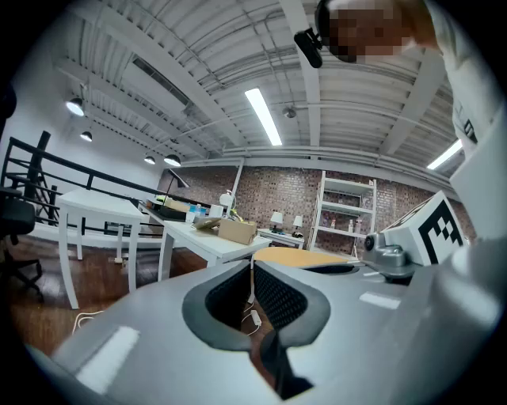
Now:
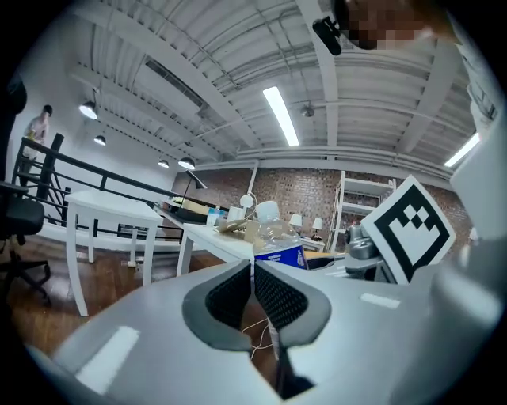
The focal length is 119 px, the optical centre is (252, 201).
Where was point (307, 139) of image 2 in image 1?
[290, 139]
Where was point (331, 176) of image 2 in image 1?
[314, 175]
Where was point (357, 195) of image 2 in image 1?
[339, 194]
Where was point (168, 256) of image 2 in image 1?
[153, 253]
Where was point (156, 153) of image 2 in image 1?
[142, 149]
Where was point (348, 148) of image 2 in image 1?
[330, 148]
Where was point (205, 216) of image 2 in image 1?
[184, 213]
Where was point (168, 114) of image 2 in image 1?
[154, 110]
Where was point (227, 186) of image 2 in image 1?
[213, 183]
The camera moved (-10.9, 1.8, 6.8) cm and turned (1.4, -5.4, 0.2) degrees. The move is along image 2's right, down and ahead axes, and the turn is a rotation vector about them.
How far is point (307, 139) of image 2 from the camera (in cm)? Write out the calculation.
Match in image 1: (290, 139)
Lens distortion: too large to triangulate
Estimated depth ≈ 254.5 cm
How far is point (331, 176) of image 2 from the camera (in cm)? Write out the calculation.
Match in image 1: (314, 175)
Lens distortion: too large to triangulate
Estimated depth ≈ 238.9 cm
